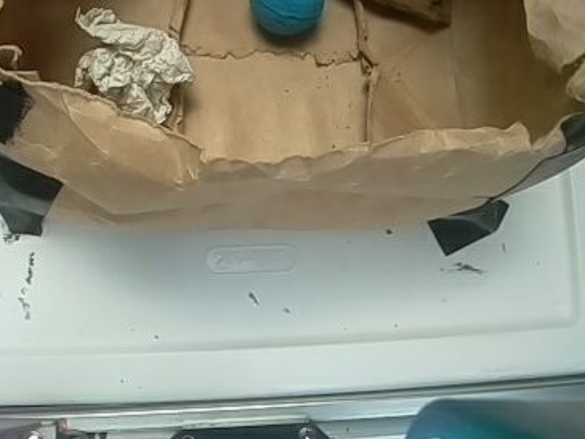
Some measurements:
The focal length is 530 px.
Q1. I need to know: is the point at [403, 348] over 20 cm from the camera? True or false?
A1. True

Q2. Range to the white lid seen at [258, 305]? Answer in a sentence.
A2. I'd estimate 28 cm.

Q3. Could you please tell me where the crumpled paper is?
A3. The crumpled paper is inside the brown paper container, to the left of the blue ball.

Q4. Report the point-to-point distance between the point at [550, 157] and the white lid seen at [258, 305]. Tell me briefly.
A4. About 15 cm, straight-line.

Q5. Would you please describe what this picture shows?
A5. A torn brown paper or cardboard container, held with black tape on a white plastic surface, has a blue round object and a crumpled piece of pale paper inside it.

